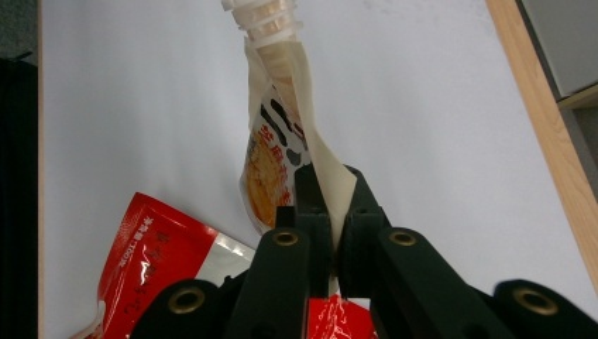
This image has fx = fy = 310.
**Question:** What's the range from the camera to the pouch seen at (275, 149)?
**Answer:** ~12.5 cm

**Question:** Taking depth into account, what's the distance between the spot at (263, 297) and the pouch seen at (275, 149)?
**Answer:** ~7.9 cm

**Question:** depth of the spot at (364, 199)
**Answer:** ~8.5 cm

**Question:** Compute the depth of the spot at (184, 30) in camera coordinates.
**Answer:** ~28.9 cm

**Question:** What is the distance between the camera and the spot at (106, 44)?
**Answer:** ~26.6 cm

